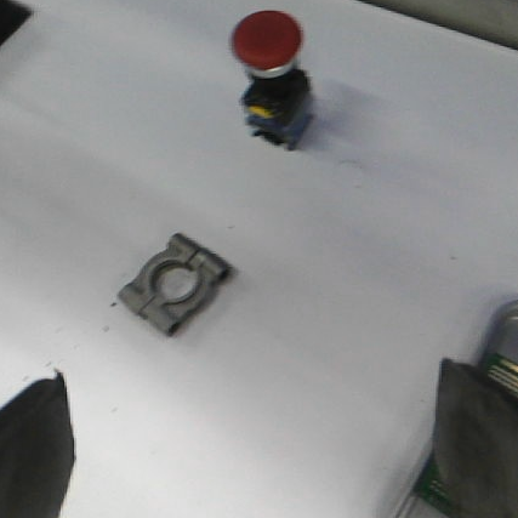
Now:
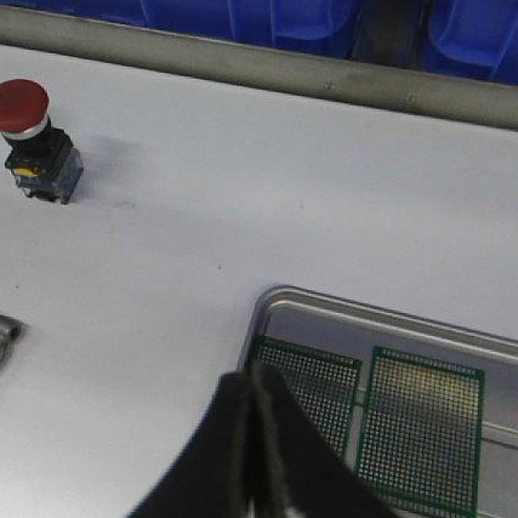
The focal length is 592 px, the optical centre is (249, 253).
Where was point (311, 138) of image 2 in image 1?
out of view
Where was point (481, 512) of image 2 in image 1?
out of view
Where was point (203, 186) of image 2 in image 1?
[444, 158]
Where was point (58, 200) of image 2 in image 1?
[284, 145]
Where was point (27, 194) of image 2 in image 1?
[252, 133]
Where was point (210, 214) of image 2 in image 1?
[448, 192]
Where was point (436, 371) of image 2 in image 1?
out of view
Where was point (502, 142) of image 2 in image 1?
out of view
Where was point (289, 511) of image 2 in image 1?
on the gripper
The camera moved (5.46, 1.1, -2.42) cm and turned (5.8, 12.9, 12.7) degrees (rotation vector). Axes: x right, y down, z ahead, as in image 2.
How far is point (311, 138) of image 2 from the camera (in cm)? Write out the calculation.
In image 1: out of view, so can't triangulate
Estimated depth: about 41.1 cm
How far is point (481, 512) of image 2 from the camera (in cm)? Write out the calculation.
In image 1: out of view, so can't triangulate
Estimated depth: about 29.0 cm
